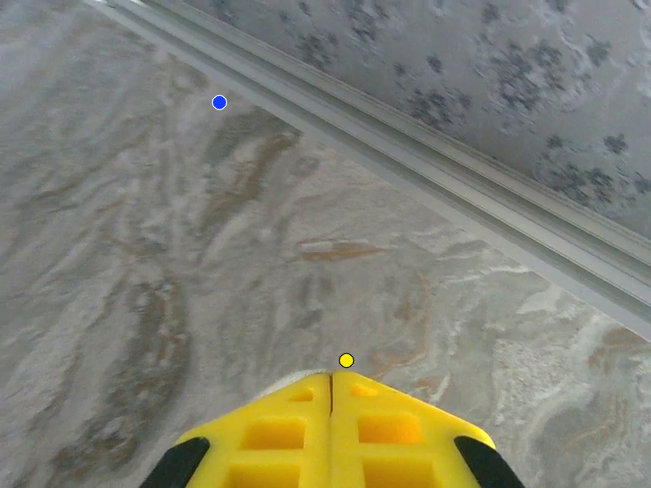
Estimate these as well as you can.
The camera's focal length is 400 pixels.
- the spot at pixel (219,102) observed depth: 29.4 centimeters
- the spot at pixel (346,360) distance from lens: 21.0 centimeters
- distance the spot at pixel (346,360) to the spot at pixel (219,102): 20.8 centimeters
